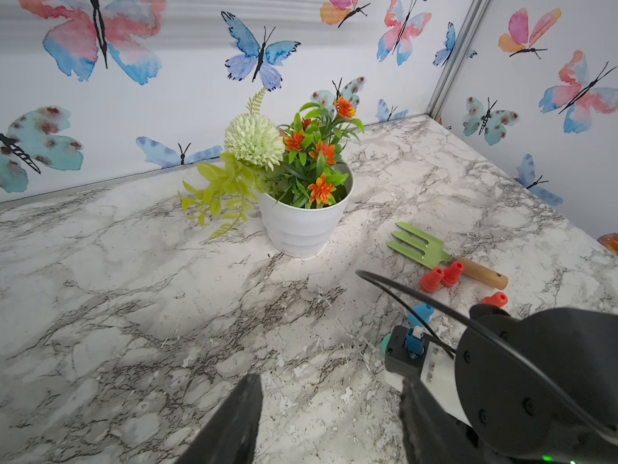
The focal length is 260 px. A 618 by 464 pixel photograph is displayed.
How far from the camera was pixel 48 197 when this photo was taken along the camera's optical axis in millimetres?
408

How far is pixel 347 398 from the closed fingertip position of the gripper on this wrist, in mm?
232

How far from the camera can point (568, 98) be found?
0.533 meters

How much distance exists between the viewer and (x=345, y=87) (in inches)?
23.14

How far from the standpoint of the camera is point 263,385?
0.287m

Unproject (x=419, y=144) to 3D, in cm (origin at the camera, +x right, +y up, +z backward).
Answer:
(28.1, 20.6, -64.0)

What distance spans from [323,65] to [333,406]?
0.550 meters

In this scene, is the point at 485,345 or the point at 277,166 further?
the point at 277,166

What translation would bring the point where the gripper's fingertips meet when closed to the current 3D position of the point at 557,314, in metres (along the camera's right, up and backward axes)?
(0.091, 0.022, -0.001)

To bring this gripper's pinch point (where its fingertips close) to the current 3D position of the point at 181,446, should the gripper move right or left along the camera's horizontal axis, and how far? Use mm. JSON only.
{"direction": "left", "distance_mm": 127}

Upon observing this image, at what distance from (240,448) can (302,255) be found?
0.311 metres

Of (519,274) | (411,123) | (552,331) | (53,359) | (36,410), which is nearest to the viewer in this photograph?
(552,331)

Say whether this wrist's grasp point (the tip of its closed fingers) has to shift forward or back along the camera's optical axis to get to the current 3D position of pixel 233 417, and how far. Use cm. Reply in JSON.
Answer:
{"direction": "back", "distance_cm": 2.3}

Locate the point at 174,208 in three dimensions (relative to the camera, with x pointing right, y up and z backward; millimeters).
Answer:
(-207, 33, -418)

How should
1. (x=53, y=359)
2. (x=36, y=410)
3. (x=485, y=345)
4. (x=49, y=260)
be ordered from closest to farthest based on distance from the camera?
(x=485, y=345) → (x=36, y=410) → (x=53, y=359) → (x=49, y=260)

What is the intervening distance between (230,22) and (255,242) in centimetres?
31.1

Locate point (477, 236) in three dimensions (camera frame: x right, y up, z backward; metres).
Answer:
(0.321, -0.008, -0.471)

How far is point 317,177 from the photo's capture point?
299 millimetres

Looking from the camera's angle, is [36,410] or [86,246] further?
[86,246]

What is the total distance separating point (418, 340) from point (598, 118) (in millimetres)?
672

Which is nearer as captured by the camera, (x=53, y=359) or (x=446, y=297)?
(x=53, y=359)

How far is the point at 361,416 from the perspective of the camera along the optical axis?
0.277m

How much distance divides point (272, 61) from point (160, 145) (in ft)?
0.784

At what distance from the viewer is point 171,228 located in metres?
0.396

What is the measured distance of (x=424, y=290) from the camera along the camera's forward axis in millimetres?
381

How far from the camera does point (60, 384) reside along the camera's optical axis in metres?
0.271
